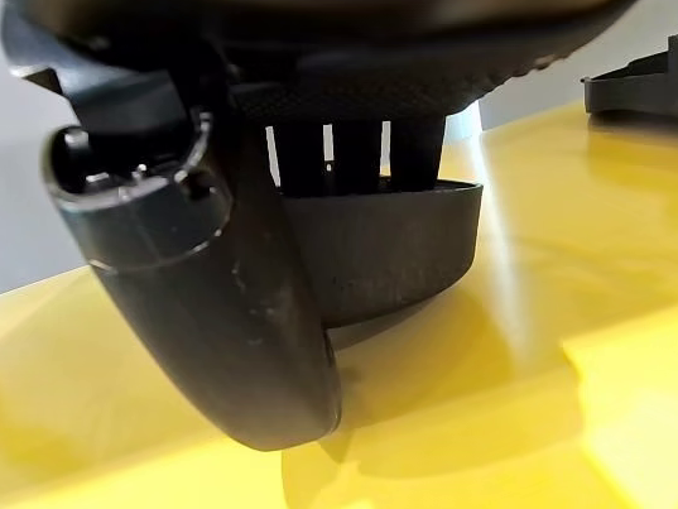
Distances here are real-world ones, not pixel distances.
Q1. For the log: distance between the point at (623, 371) and the point at (312, 293)? Answer in a sentence.
A1. It comes to 3 inches.

Q2. How far is the point at (333, 401) from me, looking through this camera? Tell me briefly.
A2. Looks like 3 inches.

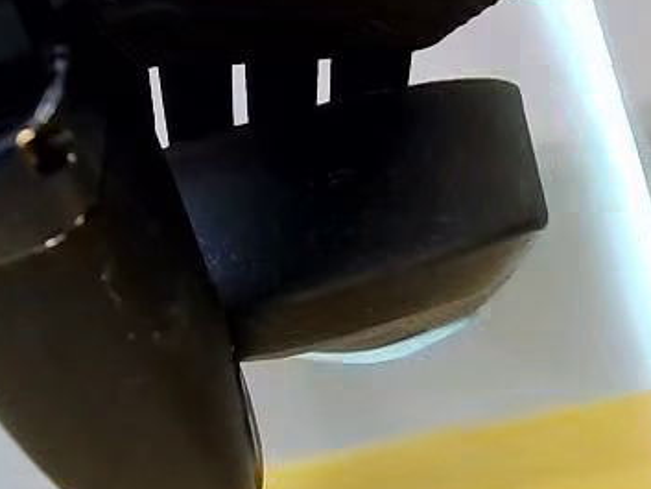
Q3. For the log: distance between the point at (609, 288) and the point at (502, 194)? Answer in a sentence.
A3. It comes to 10 inches.

Q4. How far is the point at (609, 288) from me, looking through this camera? Tell me briefly.
A4. Looks like 12 inches.

